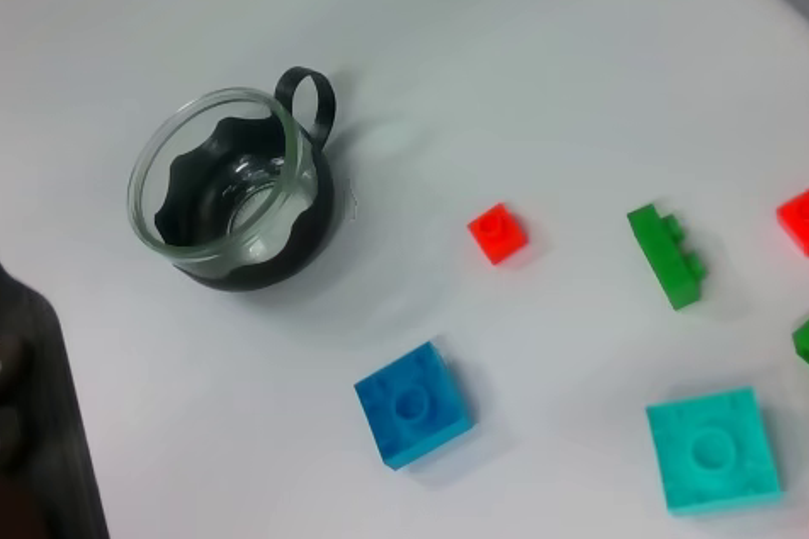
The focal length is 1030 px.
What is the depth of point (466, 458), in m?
0.343
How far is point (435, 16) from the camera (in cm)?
45.1
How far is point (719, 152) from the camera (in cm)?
35.9
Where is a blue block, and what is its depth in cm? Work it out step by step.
Pixel: (415, 408)
Endpoints: (371, 429), (454, 382)
Size in pixels = √((454 - 371)² + (429 - 382)²) = 95 px
Actual size ≈ 3.2 cm
Depth = focal length × actual size / size in pixels = 1030 × 3.2 / 95 = 34.7 cm
